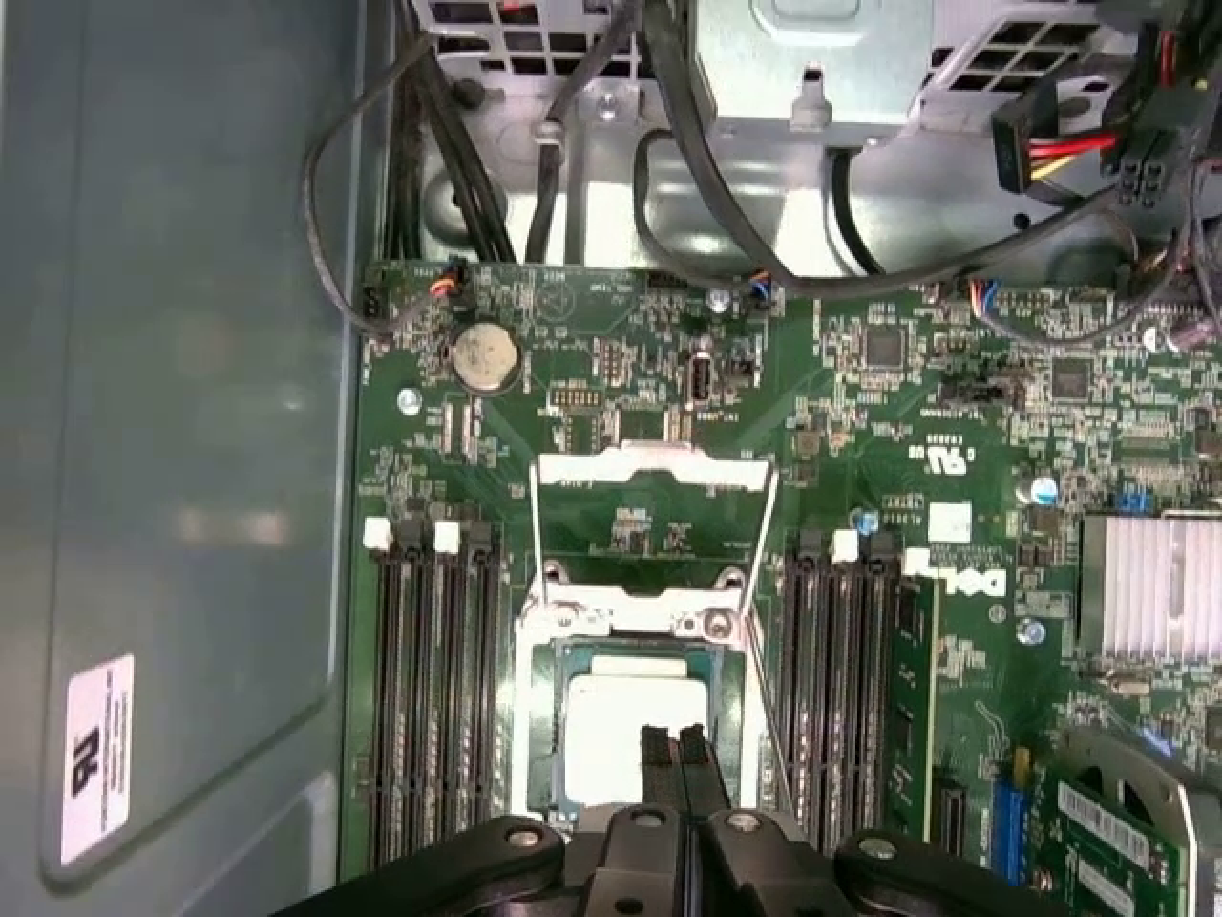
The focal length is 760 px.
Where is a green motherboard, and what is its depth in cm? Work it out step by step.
Location: (940, 453)
Edges: (352, 568), (1077, 590)
Span in pixels = √((1077 - 352)² + (590 - 568)²) = 725 px
Real span ≈ 22.7 cm
Distance = focal length · real span / span in pixels = 760 · 22.7 / 725 = 23.8 cm
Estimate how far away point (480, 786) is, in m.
0.23
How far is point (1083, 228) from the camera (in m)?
0.25
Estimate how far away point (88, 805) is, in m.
0.12
